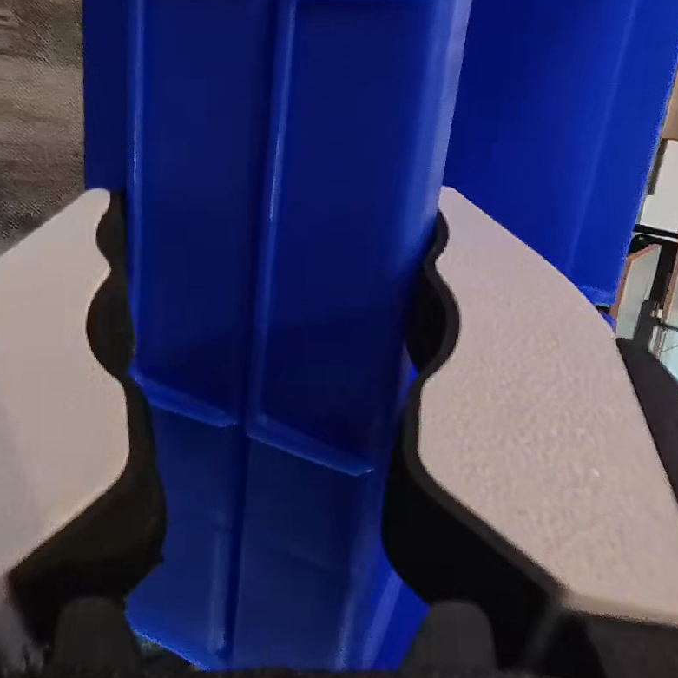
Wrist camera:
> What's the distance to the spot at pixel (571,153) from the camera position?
34.8 centimeters
